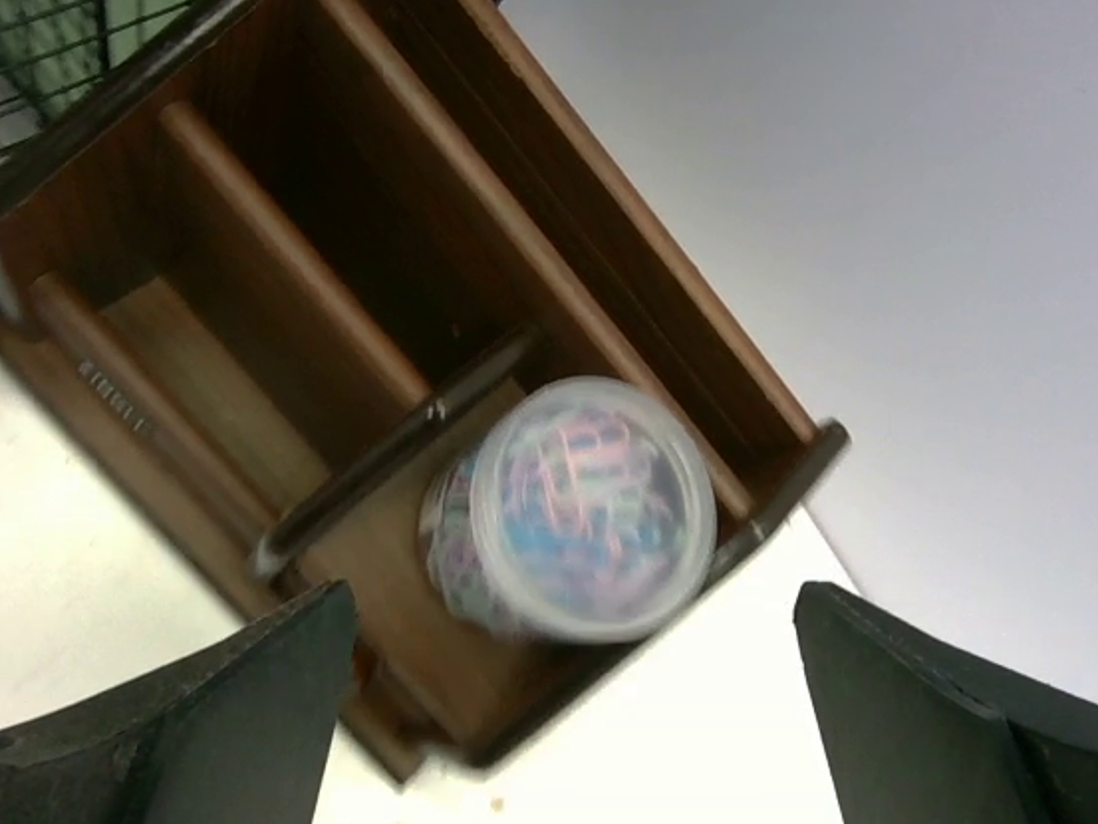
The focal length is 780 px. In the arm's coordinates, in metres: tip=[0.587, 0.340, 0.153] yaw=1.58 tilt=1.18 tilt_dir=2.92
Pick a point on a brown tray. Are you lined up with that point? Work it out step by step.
Brown tray: pixel (328, 227)
Going straight down, the gripper lands at: (504, 619)
Error right in the picture ≈ -0.039 m
Error up in the picture ≈ 0.120 m
Picture right, in the arm's axes = (cos(yaw), sin(yaw)) = (cos(1.58), sin(1.58)) = (-0.009, 1.000)
Picture up, in the arm's axes = (-sin(yaw), cos(yaw)) = (-1.000, -0.009)
Move = error right × picture right + error up × picture up = -0.039 × (-0.009, 1.000) + 0.120 × (-1.000, -0.009) = (-0.120, -0.040) m
Target = tip + move = (0.587, 0.340) + (-0.120, -0.040) = (0.467, 0.300) m
Length of the move = √((-0.120)² + (-0.040)²) = 0.126 m
Lined up (within 0.02 m)? 0.126 ≥ 0.02, so no
